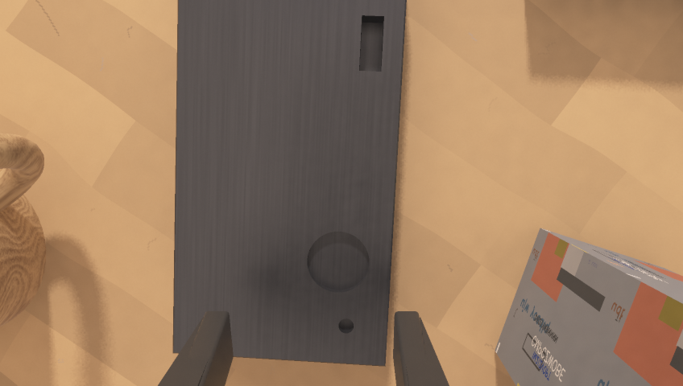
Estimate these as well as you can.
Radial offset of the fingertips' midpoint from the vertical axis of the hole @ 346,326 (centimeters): 1 cm
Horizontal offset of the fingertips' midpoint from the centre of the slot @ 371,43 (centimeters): 8 cm
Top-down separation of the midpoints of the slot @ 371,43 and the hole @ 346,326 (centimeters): 9 cm
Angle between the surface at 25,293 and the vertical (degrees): 3 deg
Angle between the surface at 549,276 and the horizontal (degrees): 90 deg
